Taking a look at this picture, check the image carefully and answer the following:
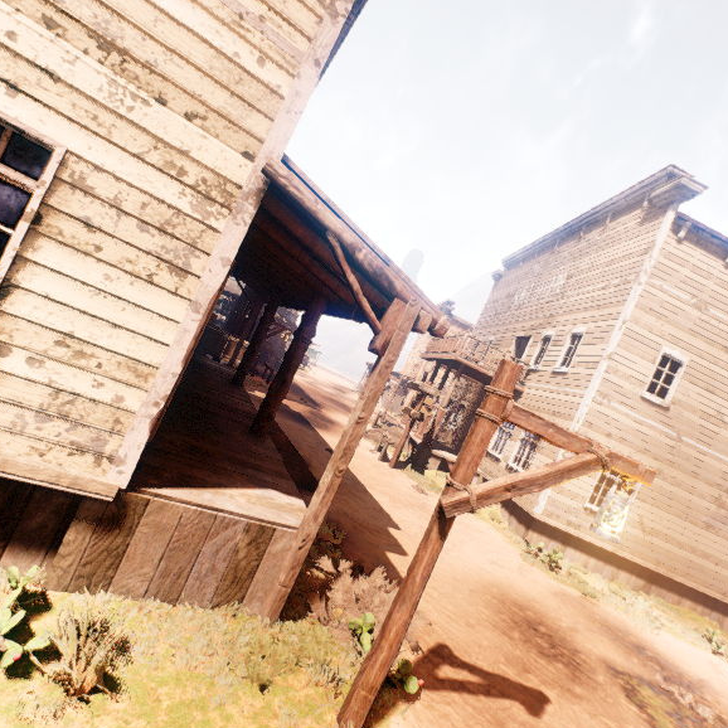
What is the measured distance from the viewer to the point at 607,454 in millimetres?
3332

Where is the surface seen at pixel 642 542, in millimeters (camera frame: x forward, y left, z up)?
(12523, -8716, -5566)

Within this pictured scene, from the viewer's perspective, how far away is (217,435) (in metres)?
5.96

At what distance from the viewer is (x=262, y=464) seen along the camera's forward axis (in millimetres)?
5664

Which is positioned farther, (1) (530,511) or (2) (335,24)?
(1) (530,511)

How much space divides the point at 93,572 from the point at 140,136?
3668mm

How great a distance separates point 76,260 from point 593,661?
29.8ft

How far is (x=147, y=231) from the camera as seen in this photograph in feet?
10.8

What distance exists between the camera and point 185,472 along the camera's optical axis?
4313mm

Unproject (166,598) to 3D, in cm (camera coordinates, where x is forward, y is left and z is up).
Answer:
(383, 186, -221)

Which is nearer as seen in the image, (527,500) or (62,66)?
(62,66)

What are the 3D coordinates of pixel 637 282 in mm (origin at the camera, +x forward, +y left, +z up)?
(12317, -8452, 2510)

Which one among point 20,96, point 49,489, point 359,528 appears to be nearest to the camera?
point 20,96

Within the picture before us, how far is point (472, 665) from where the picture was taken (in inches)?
201

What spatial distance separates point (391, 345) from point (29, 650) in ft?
11.8

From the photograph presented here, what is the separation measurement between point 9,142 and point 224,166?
1.51m

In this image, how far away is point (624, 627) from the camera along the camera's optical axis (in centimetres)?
898

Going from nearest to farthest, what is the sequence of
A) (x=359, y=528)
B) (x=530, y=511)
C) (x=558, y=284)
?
(x=359, y=528) → (x=530, y=511) → (x=558, y=284)

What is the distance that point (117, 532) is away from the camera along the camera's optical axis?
357 cm

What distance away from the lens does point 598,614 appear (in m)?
9.13

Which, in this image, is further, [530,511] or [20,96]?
[530,511]

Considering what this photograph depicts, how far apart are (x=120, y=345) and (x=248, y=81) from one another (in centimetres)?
246

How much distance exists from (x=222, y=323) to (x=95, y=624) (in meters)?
32.1
